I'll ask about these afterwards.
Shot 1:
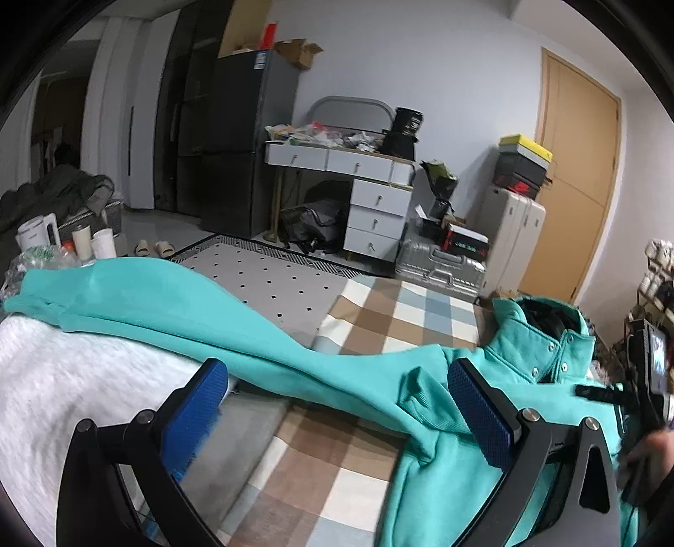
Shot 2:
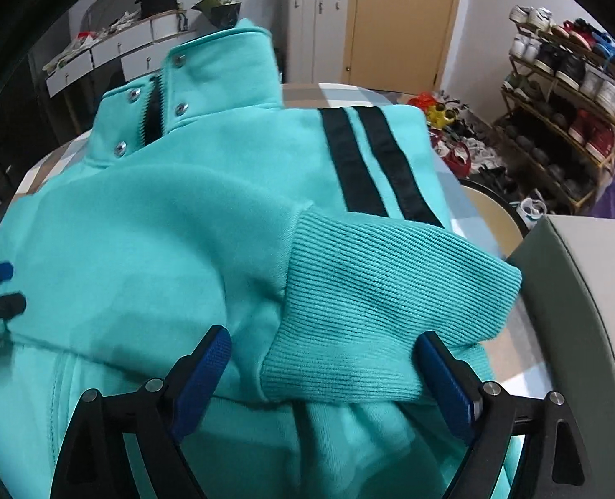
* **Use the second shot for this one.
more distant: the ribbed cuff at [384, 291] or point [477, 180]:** point [477, 180]
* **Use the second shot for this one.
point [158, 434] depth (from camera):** 0.05 m
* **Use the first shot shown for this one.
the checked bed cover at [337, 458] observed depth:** 0.23 m
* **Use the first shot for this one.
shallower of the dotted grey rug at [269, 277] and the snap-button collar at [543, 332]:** the snap-button collar
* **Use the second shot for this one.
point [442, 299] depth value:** 0.10 m
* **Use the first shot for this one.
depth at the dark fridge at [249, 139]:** 1.44 m
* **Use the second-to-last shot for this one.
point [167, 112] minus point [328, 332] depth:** 1.19 m
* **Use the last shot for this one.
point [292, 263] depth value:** 0.11 m
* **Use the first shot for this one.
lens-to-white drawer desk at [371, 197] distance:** 1.45 m
